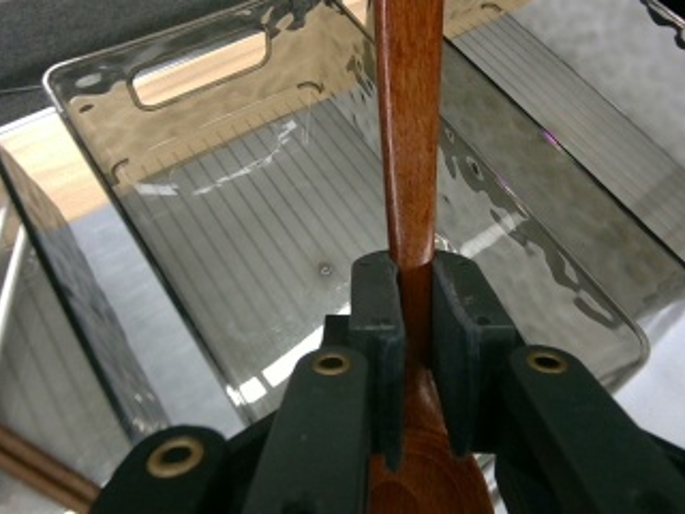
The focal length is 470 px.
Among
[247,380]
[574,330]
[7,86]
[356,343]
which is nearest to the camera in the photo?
[356,343]

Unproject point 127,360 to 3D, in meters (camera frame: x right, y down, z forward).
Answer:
(-0.099, 0.048, 0.220)

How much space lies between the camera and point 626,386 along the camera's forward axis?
0.843ft

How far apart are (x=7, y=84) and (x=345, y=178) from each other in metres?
1.20

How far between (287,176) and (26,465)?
7.74 inches

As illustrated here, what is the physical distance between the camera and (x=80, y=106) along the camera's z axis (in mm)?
244

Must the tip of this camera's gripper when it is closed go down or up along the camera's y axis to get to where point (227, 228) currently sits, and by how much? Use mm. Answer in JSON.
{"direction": "up", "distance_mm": 25}

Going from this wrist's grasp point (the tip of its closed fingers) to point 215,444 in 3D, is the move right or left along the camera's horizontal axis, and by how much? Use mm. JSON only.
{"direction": "left", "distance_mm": 33}

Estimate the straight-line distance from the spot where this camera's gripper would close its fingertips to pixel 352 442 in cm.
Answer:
6.2

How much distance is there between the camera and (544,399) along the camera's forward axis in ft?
0.19

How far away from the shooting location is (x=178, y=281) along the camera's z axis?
0.859 feet

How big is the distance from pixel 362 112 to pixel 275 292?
13.5cm

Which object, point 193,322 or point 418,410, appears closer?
point 418,410

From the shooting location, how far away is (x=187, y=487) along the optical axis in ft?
0.17

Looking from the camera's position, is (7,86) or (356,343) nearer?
(356,343)

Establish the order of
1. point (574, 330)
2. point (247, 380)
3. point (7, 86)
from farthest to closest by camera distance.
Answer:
point (7, 86)
point (574, 330)
point (247, 380)

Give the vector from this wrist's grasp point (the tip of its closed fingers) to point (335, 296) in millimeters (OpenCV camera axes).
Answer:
(-21, 15, 153)

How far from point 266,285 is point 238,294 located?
16mm

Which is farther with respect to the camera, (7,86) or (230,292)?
(7,86)

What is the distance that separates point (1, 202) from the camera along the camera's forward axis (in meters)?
0.26

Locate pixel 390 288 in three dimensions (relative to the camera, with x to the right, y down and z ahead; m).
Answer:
(0.009, 0.006, 0.087)

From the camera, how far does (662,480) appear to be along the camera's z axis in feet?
0.15

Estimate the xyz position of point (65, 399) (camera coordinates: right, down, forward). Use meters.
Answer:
(-0.134, 0.069, 0.232)

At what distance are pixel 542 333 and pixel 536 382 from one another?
0.712 feet

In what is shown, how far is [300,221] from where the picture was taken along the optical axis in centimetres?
28.4

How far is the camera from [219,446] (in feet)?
0.20
